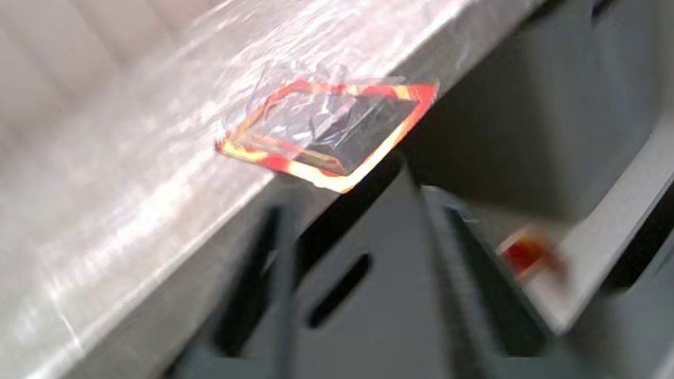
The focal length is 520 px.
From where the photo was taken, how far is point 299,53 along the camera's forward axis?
0.400 metres

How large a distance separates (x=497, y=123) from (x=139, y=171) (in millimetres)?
450

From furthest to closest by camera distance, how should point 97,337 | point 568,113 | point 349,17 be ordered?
point 568,113 → point 349,17 → point 97,337

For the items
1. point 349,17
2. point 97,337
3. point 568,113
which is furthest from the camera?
point 568,113

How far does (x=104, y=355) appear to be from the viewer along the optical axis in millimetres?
230

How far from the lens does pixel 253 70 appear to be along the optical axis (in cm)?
41.8

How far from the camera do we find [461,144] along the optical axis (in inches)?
28.92

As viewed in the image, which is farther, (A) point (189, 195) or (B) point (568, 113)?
(B) point (568, 113)

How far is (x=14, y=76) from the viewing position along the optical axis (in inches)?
24.06

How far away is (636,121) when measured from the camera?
771 millimetres

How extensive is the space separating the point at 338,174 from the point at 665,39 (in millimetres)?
672

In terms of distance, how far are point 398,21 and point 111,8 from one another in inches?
18.24

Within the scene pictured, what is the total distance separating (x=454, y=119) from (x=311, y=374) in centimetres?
41.0

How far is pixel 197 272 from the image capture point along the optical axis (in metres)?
0.251

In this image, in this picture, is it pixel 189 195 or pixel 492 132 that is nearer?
pixel 189 195

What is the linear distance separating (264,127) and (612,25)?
1.721ft

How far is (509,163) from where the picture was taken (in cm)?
69.3

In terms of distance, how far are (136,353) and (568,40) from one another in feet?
1.789

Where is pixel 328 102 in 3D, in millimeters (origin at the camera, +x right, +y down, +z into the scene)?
(-5, -49, 300)

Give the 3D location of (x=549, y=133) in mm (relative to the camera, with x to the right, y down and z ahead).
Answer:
(247, -65, 627)

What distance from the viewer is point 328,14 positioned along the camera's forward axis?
447 millimetres

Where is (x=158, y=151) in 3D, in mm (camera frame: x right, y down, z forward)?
(-128, -27, 369)

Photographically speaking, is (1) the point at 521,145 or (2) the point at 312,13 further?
(1) the point at 521,145
